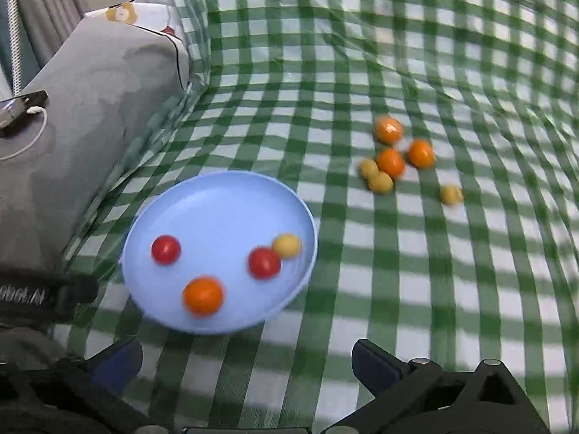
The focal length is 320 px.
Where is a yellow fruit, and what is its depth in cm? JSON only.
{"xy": [381, 184], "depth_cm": 35.1}
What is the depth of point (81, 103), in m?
0.339
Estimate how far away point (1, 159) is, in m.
0.260
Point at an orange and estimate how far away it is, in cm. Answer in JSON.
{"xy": [203, 295], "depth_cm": 27.7}
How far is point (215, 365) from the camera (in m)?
0.274
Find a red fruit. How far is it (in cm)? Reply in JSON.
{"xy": [263, 260], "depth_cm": 29.8}
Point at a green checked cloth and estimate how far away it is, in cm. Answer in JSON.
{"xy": [484, 64], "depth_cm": 40.0}
